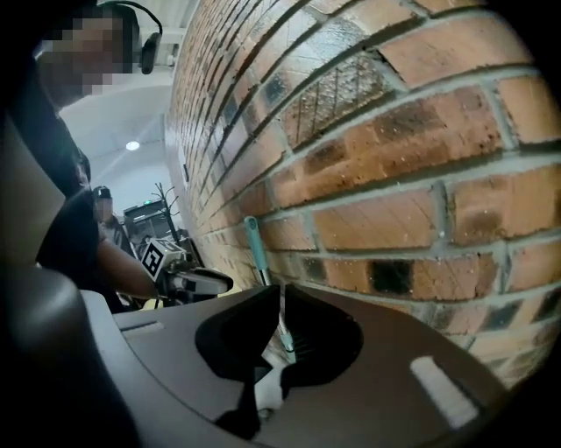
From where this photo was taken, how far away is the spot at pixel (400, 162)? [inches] 2.9 inches
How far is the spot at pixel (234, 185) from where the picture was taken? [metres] 0.263 metres
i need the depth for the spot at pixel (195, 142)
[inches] 15.8 inches
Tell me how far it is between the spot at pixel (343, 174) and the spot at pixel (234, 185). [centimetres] 21.9 centimetres
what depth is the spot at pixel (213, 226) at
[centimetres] 51.9 centimetres
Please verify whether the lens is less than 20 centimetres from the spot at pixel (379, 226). yes
